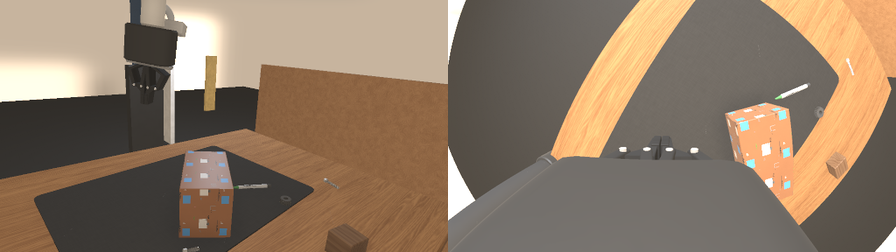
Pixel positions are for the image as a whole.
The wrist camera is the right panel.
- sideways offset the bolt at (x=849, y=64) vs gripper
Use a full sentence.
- The TCP must translate sideways to align with the bolt at (x=849, y=64), by 406 millimeters right.
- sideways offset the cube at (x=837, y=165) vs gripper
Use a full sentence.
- The TCP must translate sideways to align with the cube at (x=837, y=165), by 371 millimeters right.
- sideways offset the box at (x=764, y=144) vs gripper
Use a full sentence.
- The TCP must translate sideways to align with the box at (x=764, y=144), by 135 millimeters right.
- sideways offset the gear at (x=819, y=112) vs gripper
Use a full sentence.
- The TCP must translate sideways to align with the gear at (x=819, y=112), by 311 millimeters right.
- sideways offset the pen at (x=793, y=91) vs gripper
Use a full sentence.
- The TCP must translate sideways to align with the pen at (x=793, y=91), by 231 millimeters right.
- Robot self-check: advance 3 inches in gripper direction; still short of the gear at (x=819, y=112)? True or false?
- True
